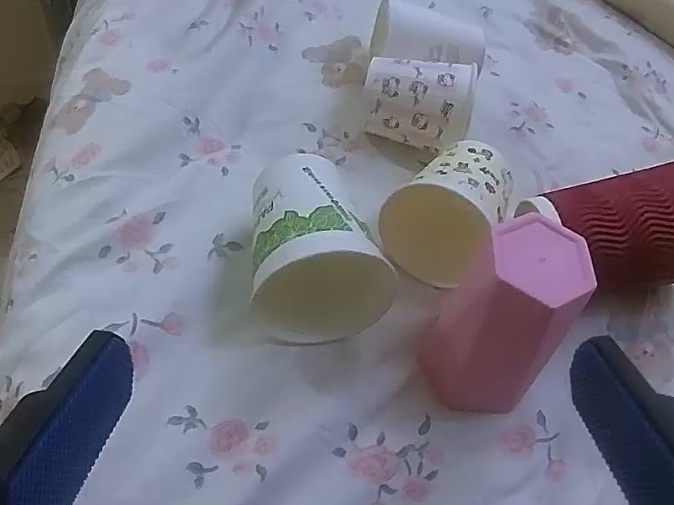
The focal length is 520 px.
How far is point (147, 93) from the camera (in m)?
0.349
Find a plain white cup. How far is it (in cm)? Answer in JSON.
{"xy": [410, 30], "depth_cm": 37.1}
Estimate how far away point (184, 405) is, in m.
0.226
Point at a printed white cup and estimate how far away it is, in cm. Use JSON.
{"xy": [326, 282], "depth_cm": 24.1}
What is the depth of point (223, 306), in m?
0.267
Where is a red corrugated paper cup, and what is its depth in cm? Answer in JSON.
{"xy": [658, 224], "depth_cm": 26.6}
